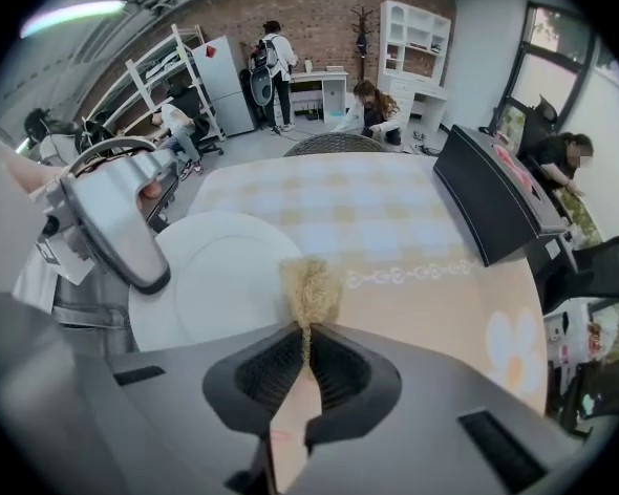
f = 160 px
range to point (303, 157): 281 millimeters
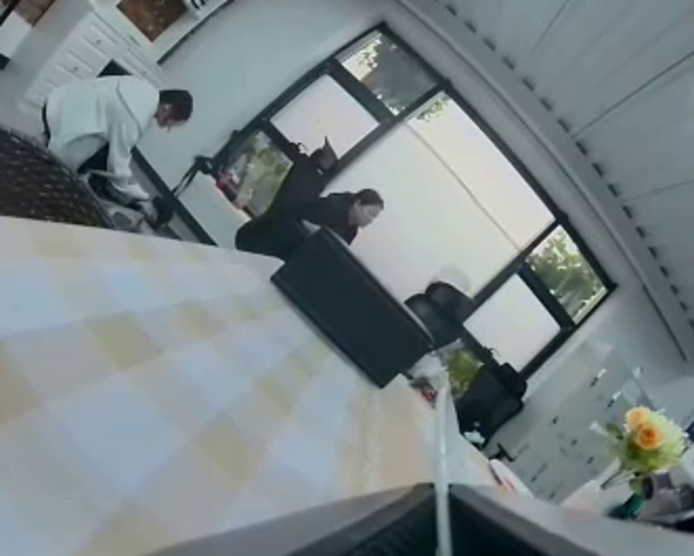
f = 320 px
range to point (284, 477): 150 millimeters
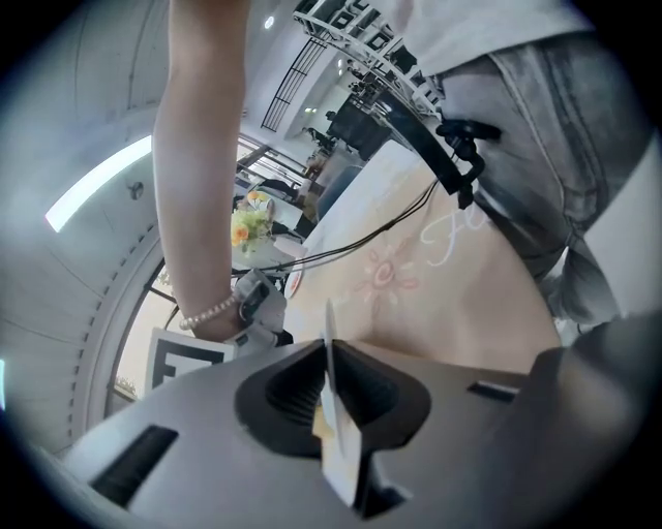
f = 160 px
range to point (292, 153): 4241 millimeters
